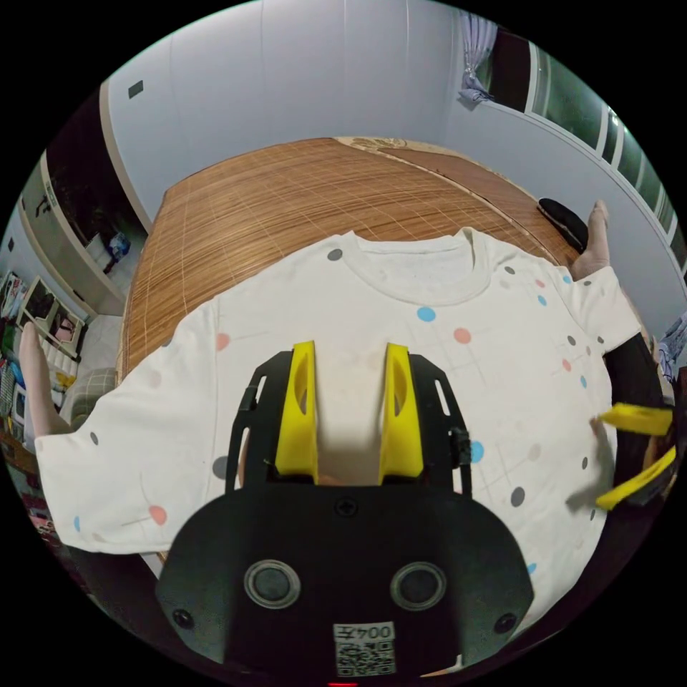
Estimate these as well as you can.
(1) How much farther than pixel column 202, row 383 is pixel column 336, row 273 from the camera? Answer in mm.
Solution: Approx. 67 mm.
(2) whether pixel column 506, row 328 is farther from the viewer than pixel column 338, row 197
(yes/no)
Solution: No.
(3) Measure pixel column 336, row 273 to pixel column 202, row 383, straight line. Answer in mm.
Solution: Approx. 194 mm.
